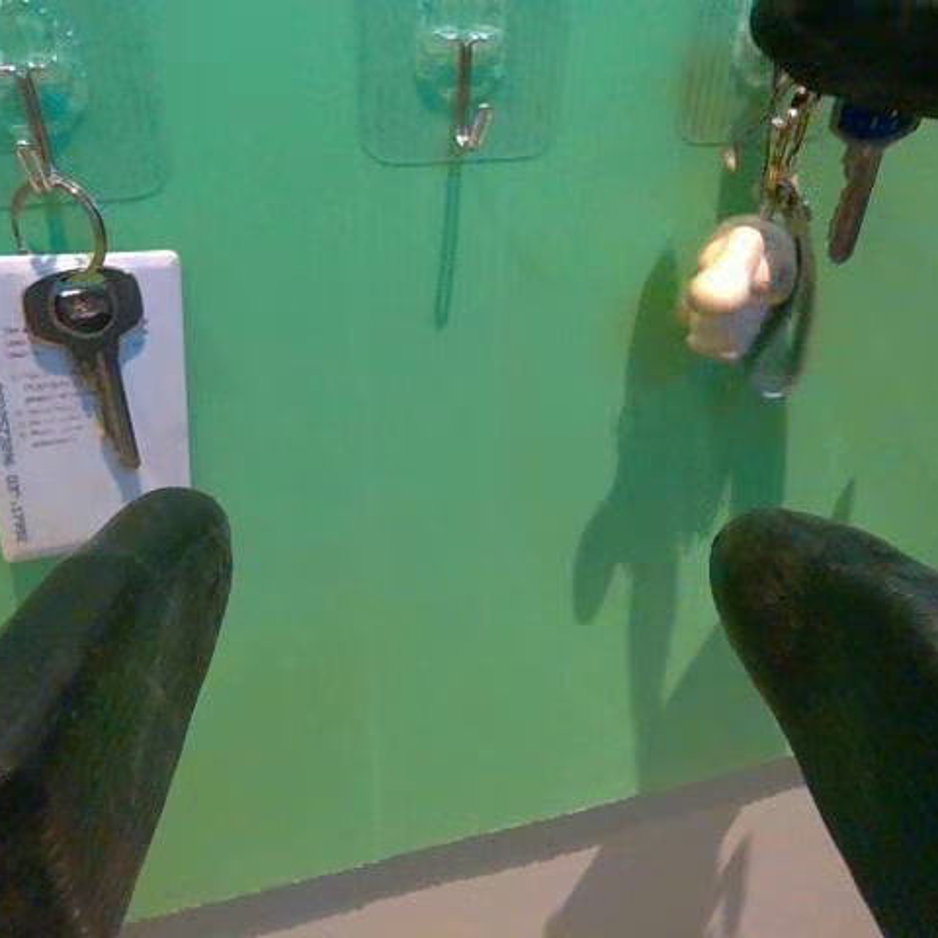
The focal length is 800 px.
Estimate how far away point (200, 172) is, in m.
0.195
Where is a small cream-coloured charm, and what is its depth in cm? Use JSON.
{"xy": [749, 262], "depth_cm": 21.6}
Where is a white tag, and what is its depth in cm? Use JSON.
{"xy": [57, 479], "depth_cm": 21.5}
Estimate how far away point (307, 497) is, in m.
0.251
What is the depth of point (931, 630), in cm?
6.9
